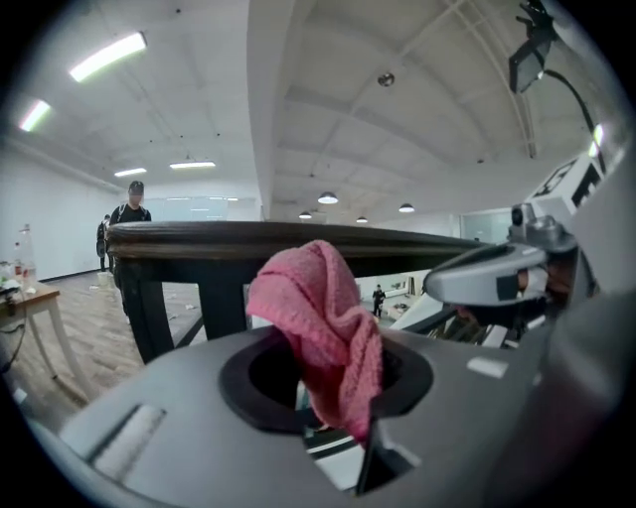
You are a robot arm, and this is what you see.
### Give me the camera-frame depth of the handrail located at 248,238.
It's about 17.9 cm away.

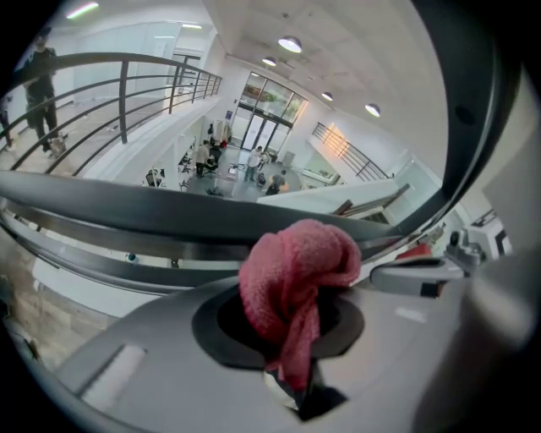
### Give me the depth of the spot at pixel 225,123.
It's about 567.1 cm away.

